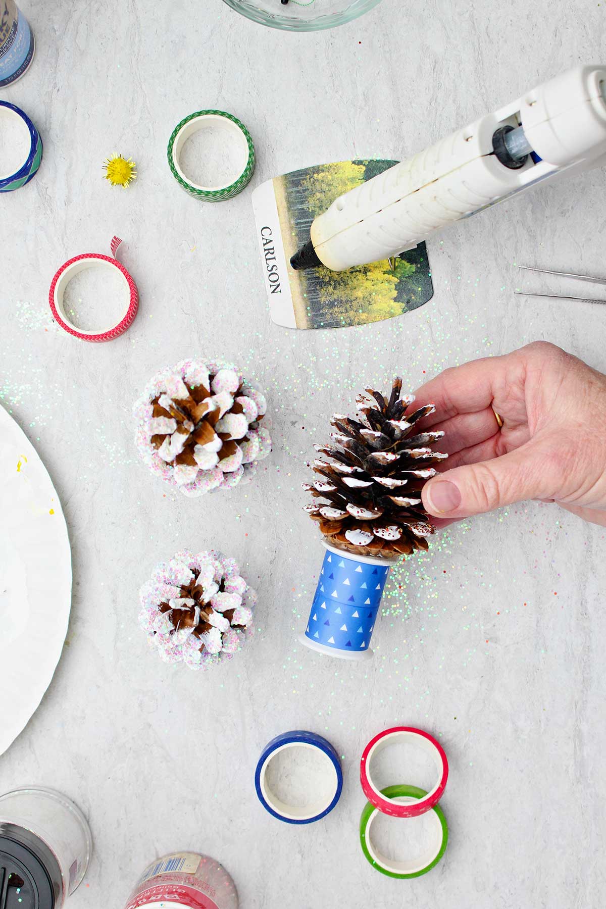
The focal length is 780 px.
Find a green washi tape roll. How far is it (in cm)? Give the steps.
Position in the image: (239, 145)
Opposite edges: (195, 112), (231, 198)
Size in the image = sqrt((231 - 195)^2 + (198 - 112)^2) = 93 px
Actual size ≈ 4.2 cm
Depth = focal length * actual size / size in the image = 780 * 4.2 / 93 = 35.2 cm
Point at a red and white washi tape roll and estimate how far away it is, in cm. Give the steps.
Position in the image: (72, 272)
Opposite edges: (92, 253), (92, 340)
Size in the image = 340 - 253 = 87 px
Actual size ≈ 3.9 cm
Depth = focal length * actual size / size in the image = 780 * 3.9 / 87 = 35.0 cm
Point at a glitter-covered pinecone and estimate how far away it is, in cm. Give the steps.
Position in the image: (376, 478)
Opposite edges: (361, 554), (396, 378)
Size in the image = sqrt((396 - 361)^2 + (554 - 378)^2) = 179 px
Actual size ≈ 7.0 cm
Depth = focal length * actual size / size in the image = 780 * 7.0 / 179 = 30.5 cm
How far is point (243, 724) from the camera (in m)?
0.359
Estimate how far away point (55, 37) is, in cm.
36.6
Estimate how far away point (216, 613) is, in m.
0.324
